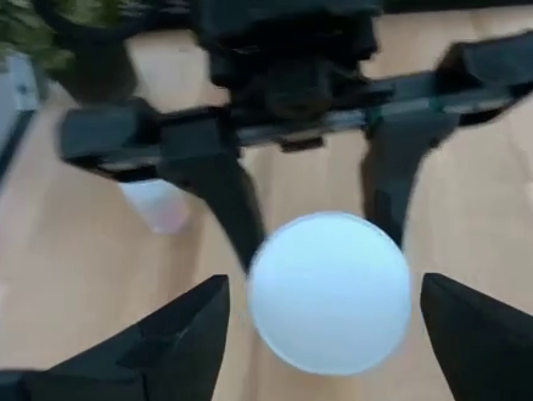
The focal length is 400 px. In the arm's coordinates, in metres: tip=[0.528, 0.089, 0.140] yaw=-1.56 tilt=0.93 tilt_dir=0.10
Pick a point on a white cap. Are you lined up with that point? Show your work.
White cap: pixel (329, 293)
Where the gripper would land if lowered straight down: (324, 288)
Offset right in the picture ≈ 0.001 m
Offset up in the picture ≈ -0.001 m
Picture right, in the arm's axes = (cos(yaw), sin(yaw)) = (cos(-1.56), sin(-1.56)) = (0.011, -1.000)
Picture up, in the arm's axes = (-sin(yaw), cos(yaw)) = (1.000, 0.011)
Move = offset right * picture right + offset up * picture up = 0.001 * (0.011, -1.000) + (-0.001) * (1.000, 0.011) = (-0.001, -0.001) m
New position = tip + move = (0.528, 0.089) + (-0.001, -0.001) = (0.527, 0.088) m
Distance to move = sqrt((-0.001)^2 + (-0.001)^2) = 0.001 m
Lined up (within 0.02 m)? 0.001 < 0.02, so yes
